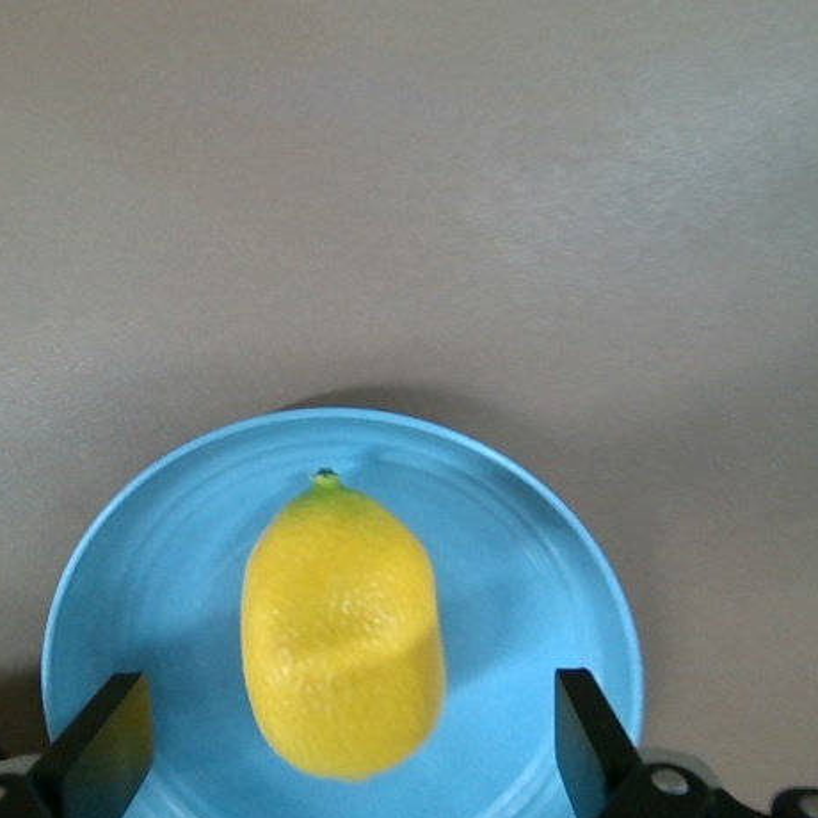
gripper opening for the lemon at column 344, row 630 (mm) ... 55
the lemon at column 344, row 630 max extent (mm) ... 88
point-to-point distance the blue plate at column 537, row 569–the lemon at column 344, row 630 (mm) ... 75
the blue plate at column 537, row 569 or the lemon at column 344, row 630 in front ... lemon
